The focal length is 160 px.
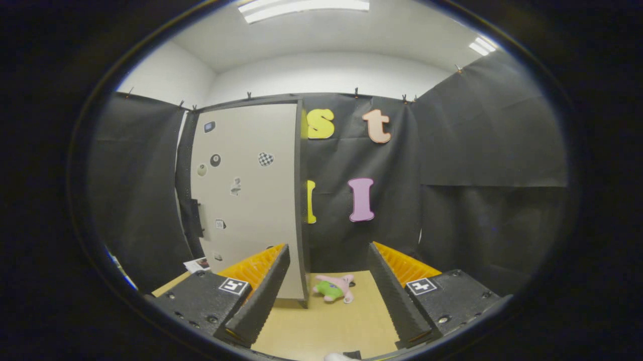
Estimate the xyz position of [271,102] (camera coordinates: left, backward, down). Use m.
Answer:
(0.163, -0.401, -0.273)

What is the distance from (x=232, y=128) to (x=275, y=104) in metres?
0.14

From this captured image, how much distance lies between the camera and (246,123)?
378 mm

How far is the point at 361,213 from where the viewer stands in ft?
3.02

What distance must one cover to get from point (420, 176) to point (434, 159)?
168mm

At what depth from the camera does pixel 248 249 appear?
1.337ft

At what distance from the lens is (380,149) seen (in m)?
0.92

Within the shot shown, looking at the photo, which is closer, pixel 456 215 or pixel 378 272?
pixel 378 272

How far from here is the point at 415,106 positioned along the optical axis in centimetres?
84.2

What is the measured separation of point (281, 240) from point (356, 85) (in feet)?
3.74

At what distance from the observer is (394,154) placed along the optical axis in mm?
904

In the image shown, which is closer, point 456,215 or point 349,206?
point 456,215

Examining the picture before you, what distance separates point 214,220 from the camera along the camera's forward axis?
1.300ft

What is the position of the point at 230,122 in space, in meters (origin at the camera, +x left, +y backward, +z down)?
(0.275, -0.375, -0.200)

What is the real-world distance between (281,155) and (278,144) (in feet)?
0.12

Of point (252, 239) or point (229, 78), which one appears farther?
point (229, 78)

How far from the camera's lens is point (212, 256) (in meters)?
0.40

